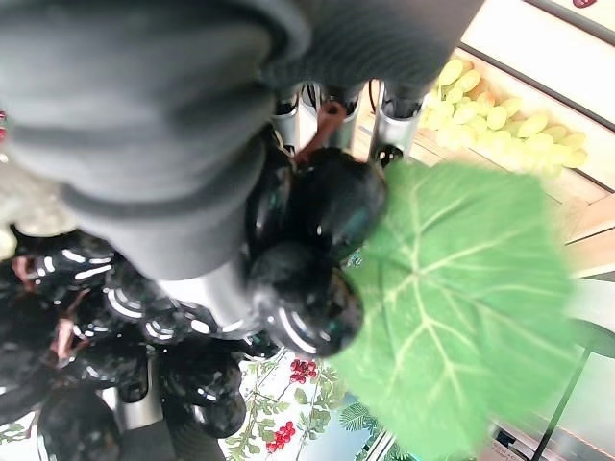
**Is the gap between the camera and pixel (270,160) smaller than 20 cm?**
yes

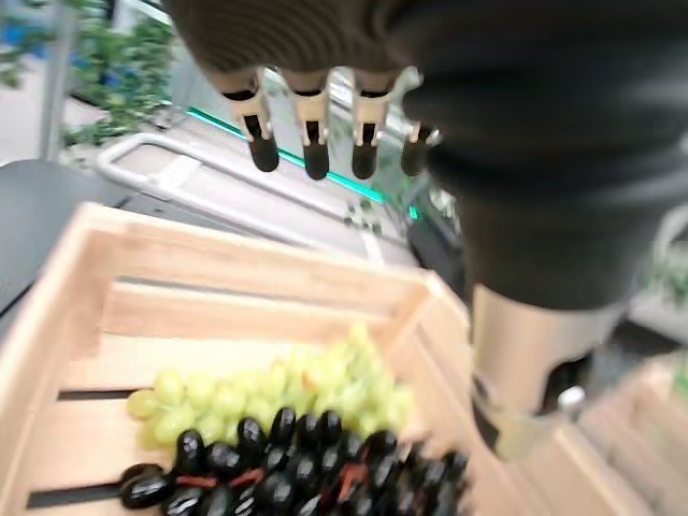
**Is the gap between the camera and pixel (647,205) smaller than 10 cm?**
yes

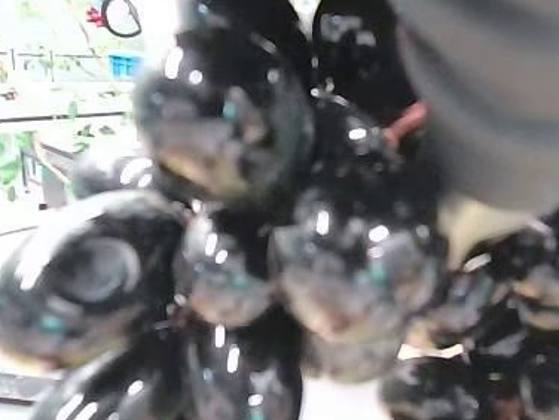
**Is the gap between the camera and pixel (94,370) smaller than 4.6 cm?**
no

